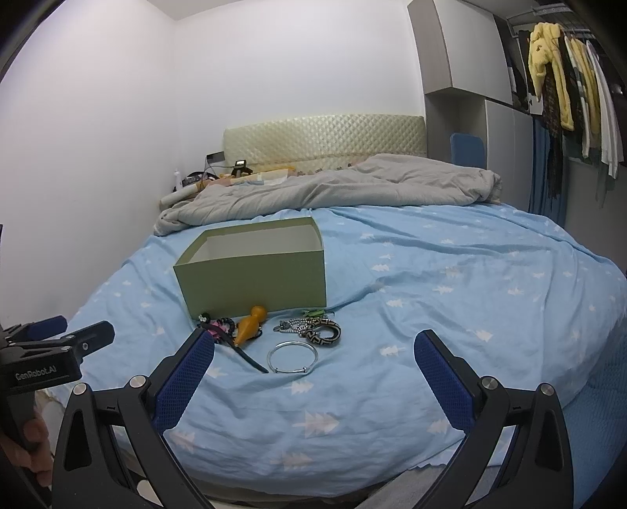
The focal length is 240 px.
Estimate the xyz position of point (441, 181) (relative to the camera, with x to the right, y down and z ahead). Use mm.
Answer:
(583, -357, 930)

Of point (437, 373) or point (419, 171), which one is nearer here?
point (437, 373)

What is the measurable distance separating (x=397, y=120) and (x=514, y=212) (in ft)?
4.531

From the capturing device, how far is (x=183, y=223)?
89.0cm

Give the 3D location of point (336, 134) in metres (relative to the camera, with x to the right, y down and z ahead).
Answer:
(0.197, -1.023, 1.744)

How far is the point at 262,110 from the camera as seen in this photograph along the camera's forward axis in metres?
1.710

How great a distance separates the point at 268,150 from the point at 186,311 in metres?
1.715

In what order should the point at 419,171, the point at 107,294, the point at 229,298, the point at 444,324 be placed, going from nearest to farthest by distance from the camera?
the point at 444,324
the point at 229,298
the point at 107,294
the point at 419,171

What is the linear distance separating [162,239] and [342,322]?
768 mm

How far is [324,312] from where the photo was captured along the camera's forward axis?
0.374m

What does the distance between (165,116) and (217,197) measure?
121.0cm

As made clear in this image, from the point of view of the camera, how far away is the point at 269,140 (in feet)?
5.771

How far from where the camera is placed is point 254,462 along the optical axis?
0.176 meters

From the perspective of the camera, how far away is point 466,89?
1.166m

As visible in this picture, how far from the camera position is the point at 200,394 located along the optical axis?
239 mm

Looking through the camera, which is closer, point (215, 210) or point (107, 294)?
point (107, 294)

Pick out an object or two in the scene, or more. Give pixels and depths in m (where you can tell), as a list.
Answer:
- black cord (219, 327)
- patterned band (325, 333)
- open green box (254, 274): 0.355 m
- yellow gourd pendant (249, 325): 0.328 m
- beaded chain (292, 325)
- silver bangle (292, 357)

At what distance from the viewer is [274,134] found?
174.3cm
